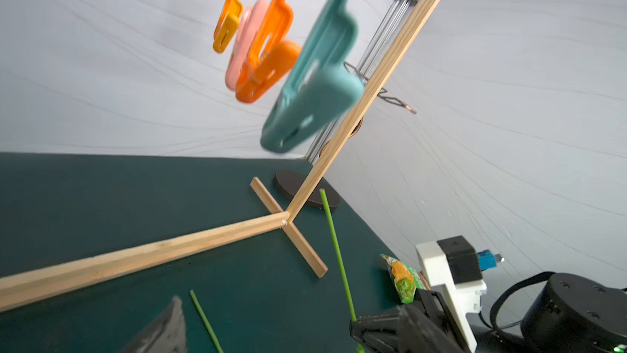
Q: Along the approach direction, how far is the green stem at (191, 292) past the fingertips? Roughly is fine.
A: 19 centimeters
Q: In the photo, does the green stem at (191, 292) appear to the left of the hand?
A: yes
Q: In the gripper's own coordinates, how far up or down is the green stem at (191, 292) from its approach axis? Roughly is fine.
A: down 21 centimeters
